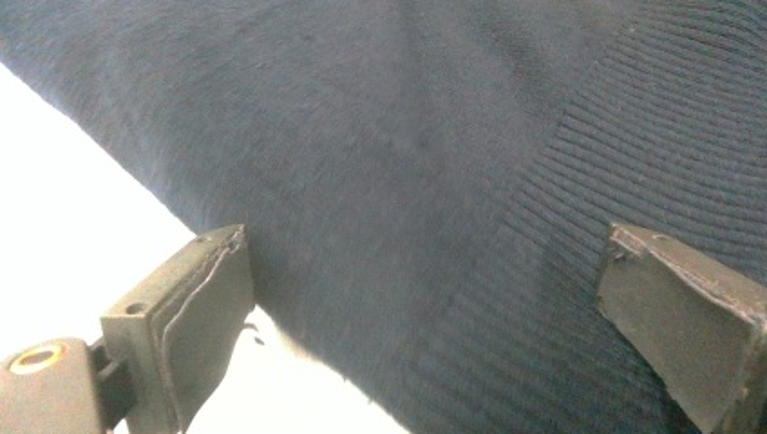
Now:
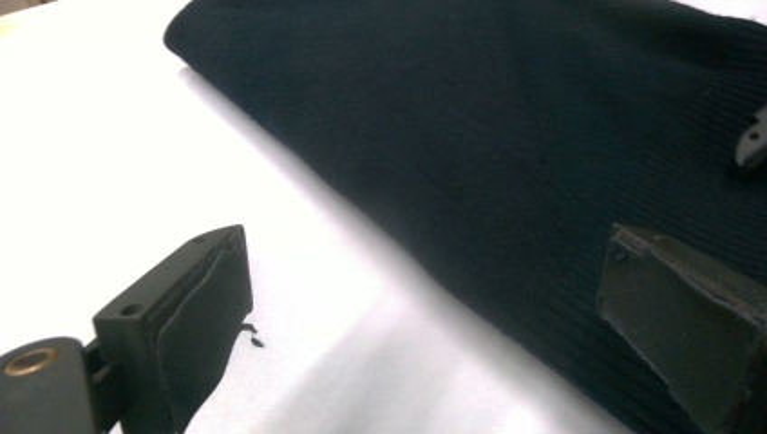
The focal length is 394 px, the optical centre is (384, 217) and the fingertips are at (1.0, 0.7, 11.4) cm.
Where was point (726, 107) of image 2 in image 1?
[653, 44]
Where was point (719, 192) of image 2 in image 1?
[657, 153]
